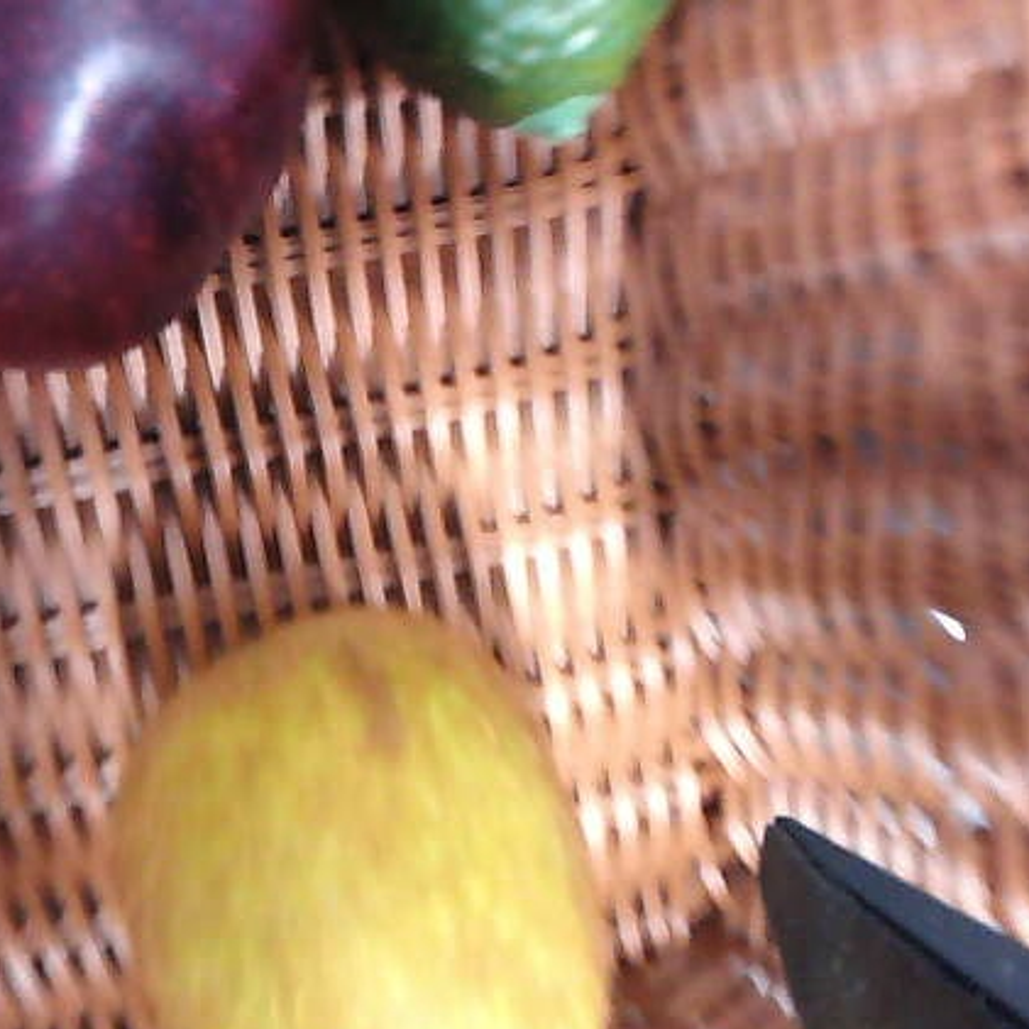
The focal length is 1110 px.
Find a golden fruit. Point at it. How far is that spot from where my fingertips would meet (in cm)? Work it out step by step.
Where the fingertips would meet: pixel (365, 854), depth ≈ 12.3 cm
Golden fruit: pixel (362, 893), depth ≈ 11.9 cm
Forward = object depth - fingertip depth = 11.9 - 12.3 = -0.4 cm
Right of the fingertips ≈ 0.0 cm
Down from the fingertips ≈ 0.3 cm
Total distance = √(forward² + right² + down²) = √((-0.4)² + 0.0² + 0.3²) = 0.5 cm
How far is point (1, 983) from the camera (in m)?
0.168
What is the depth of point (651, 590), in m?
0.168
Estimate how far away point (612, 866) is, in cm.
17.6
